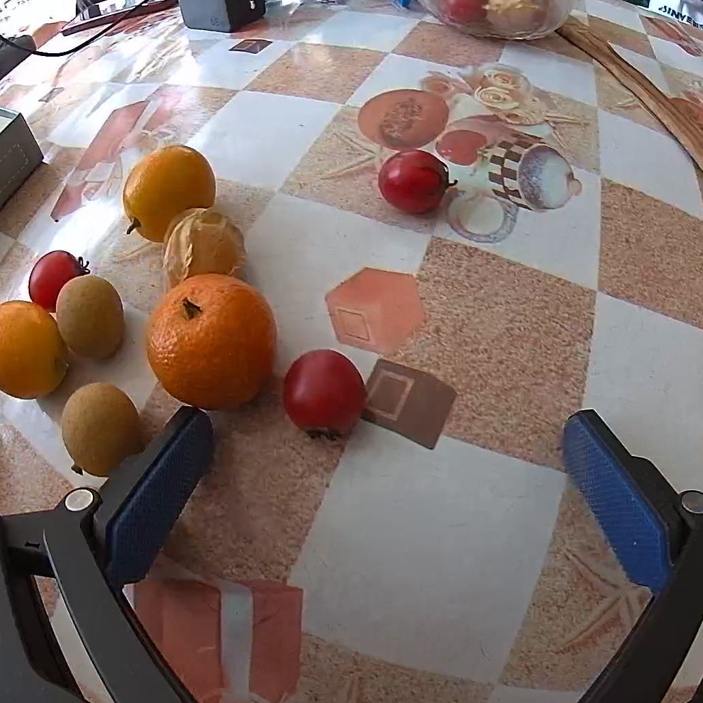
The red tomato measures 22 millimetres across.
Seen from the camera, the big orange lies at a depth of 96 millimetres.
The distance between the lens and the red tomato is 101 millimetres.
